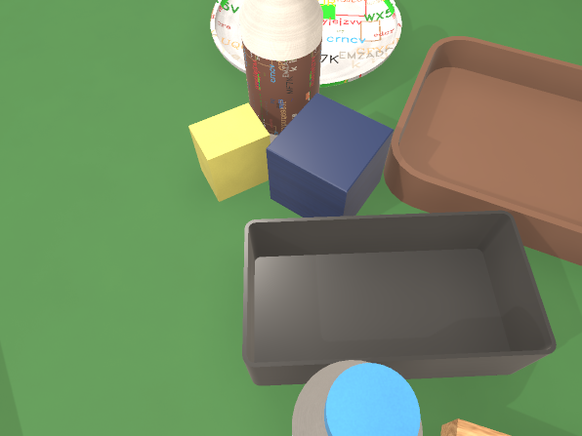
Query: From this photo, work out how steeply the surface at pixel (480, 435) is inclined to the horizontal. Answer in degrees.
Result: 9
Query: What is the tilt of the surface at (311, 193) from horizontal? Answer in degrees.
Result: 90
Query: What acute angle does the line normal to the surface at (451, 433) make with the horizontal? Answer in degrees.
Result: 0
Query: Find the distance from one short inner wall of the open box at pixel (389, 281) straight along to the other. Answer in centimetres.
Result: 16.8
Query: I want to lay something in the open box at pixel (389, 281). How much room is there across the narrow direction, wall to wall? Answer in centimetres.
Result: 8.7
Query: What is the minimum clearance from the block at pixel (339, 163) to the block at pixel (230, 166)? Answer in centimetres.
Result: 1.0
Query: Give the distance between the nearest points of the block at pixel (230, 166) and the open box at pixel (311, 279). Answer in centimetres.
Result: 5.7
